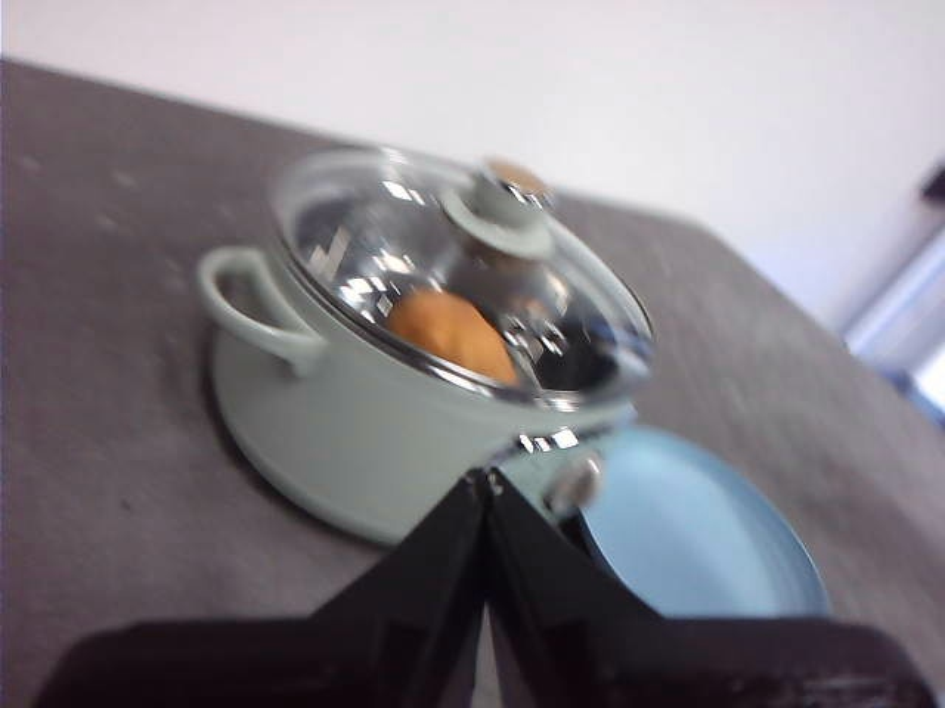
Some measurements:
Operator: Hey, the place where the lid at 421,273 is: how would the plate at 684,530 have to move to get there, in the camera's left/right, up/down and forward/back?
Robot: left 18.6cm, up 18.1cm and back 4.2cm
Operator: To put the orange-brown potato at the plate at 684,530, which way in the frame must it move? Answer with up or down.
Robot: down
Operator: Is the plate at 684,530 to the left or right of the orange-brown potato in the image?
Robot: right
